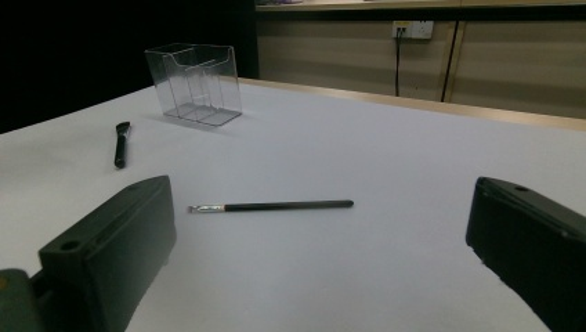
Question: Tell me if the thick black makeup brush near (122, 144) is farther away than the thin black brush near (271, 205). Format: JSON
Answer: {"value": true}

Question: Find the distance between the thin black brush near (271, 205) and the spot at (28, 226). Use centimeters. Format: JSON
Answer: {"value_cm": 22.2}

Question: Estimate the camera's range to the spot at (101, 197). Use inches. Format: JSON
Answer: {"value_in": 11.9}

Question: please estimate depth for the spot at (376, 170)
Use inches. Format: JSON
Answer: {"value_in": 12.2}

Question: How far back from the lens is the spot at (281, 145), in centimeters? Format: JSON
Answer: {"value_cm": 37.1}

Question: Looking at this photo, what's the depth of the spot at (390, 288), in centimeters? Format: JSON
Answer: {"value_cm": 19.3}

